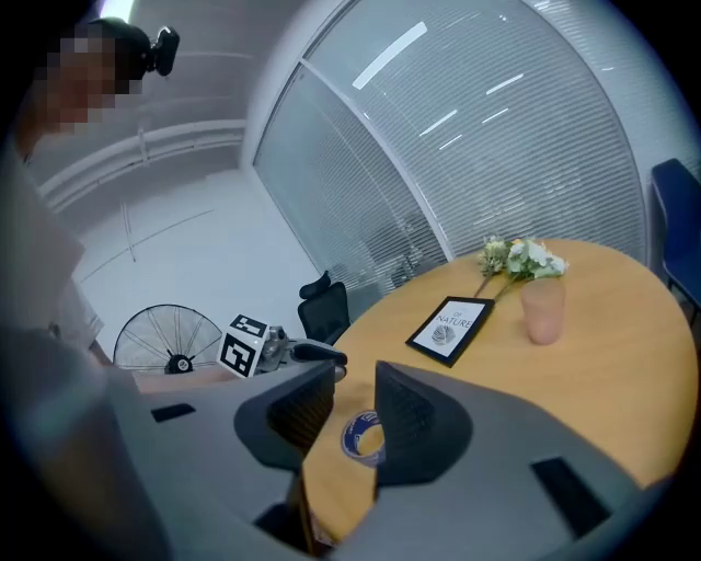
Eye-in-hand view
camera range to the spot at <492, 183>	0.51m
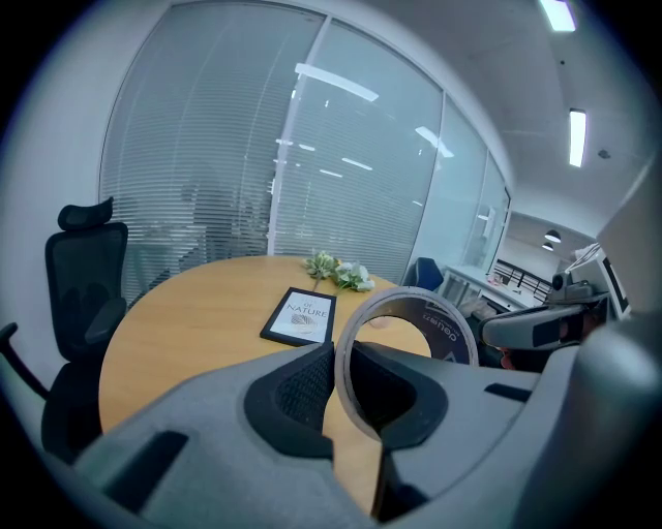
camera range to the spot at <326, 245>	0.92m
